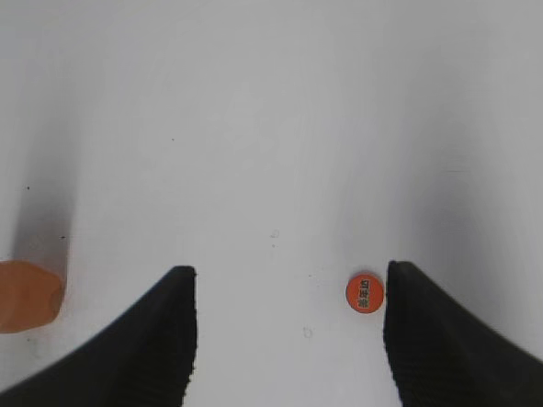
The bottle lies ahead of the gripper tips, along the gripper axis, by 21.3 centimeters.
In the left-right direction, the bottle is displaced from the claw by 20.8 centimeters left.
